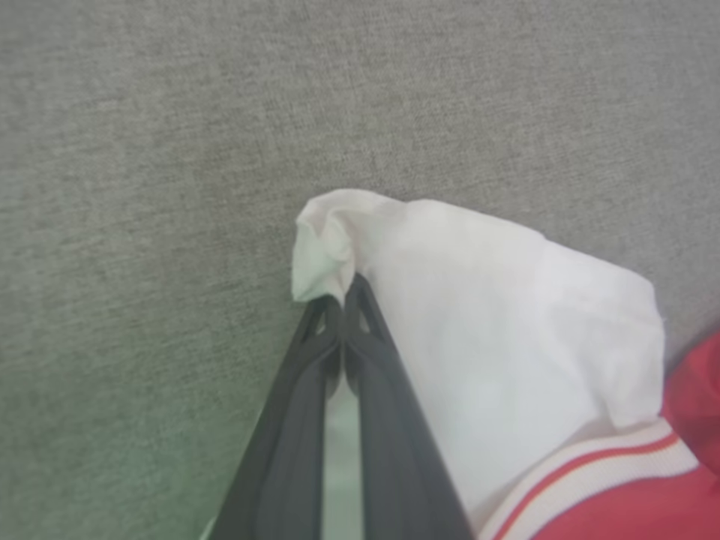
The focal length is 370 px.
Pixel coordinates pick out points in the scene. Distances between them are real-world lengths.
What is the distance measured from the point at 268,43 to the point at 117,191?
65mm

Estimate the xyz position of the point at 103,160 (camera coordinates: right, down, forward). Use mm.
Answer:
(-74, -32, 103)

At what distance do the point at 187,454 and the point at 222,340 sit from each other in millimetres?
34

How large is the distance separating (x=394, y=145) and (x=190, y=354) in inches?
3.60

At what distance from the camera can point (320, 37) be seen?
0.119 m

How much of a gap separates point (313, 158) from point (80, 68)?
7.2 centimetres

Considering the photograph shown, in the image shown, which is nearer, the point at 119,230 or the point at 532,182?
the point at 119,230

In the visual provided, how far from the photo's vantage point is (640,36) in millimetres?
152

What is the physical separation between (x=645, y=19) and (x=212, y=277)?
20.8 centimetres

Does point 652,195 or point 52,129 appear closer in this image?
point 52,129

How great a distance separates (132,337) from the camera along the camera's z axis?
105 millimetres

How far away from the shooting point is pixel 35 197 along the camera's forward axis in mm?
99

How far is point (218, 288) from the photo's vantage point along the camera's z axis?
0.360ft

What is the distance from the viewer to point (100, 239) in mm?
103

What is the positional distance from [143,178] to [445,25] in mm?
115

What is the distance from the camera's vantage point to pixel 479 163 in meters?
0.130

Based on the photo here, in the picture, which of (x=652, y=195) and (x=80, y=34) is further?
(x=652, y=195)

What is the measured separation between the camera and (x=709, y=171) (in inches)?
6.27

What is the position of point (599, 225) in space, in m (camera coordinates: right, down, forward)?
(0.093, -0.017, 0.142)

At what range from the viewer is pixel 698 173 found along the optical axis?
0.516 ft

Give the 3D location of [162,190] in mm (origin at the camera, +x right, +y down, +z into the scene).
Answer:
(-58, -23, 107)
